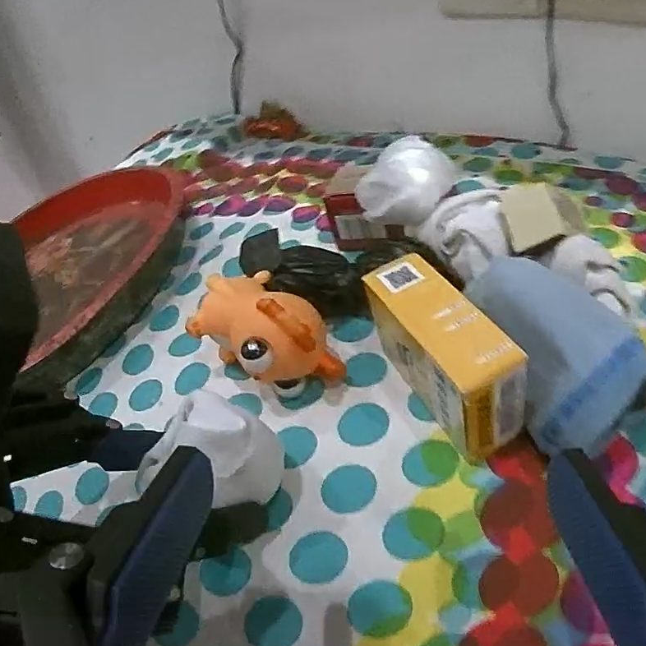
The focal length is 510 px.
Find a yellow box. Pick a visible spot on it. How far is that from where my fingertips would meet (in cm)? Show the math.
Where the fingertips would meet: at (381, 449), depth: about 12.9 cm
Yellow box: at (470, 375), depth: about 18.1 cm
Ahead = object depth - fingertip depth = 18.1 - 12.9 = 5.2 cm
Right of the fingertips: about 3.3 cm
Down from the fingertips: about -1.3 cm
Total distance = sqrt(ahead^2 + right^2 + down^2) = sqrt(5.2^2 + 3.3^2 + (-1.3)^2) = 6.3 cm
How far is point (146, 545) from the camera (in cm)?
7.7
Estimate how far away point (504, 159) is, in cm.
39.5
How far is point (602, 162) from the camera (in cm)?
36.6
